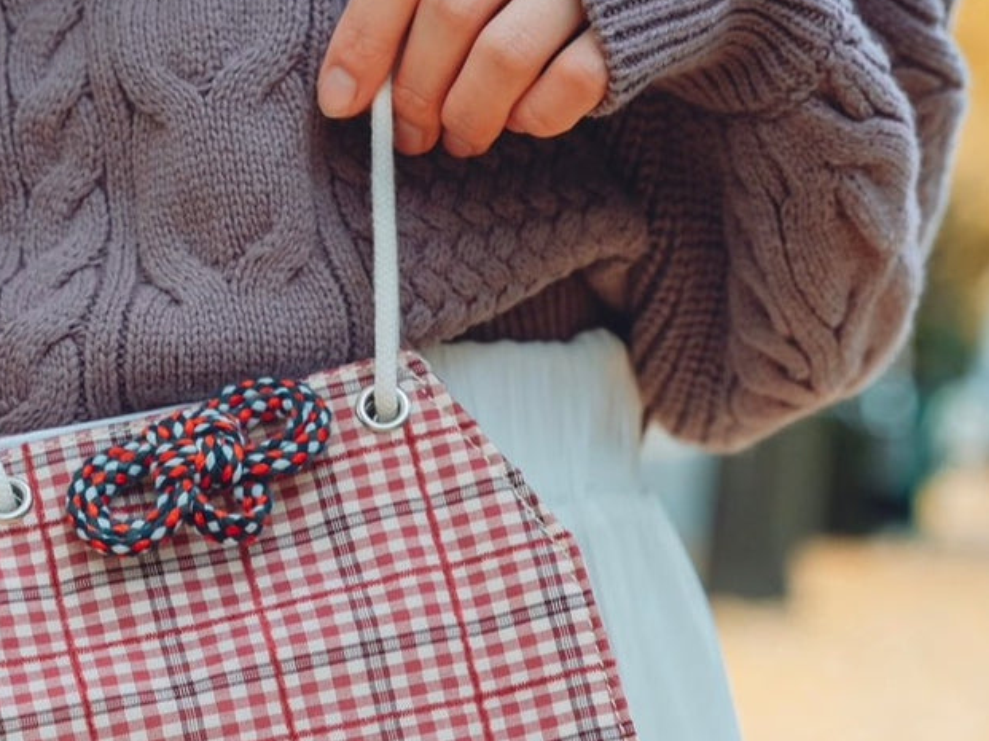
Distance of the decorative knot at <199, 469> from the lens? Report lengths in meters. Leave out the unit.

0.692

From the camera, how far is the surface at <408, 225>? Report lengths in meters. Leave out the unit.

0.746

How far away from the viewer does the surface at <314, 238> sit? Report lengths in meters. Leave out the unit.

0.739

what is distance of the surface at <115, 740> to the camera
Report lengths in meters. Leave out the unit.

0.694

I want to know how far the surface at <115, 740> is from the decorative knot at <199, 469>. Report lengths in meters. Leave out the unit.

0.065

Is the camera more than 0.3 meters away from the surface at <553, 362>? Yes or no?

Yes

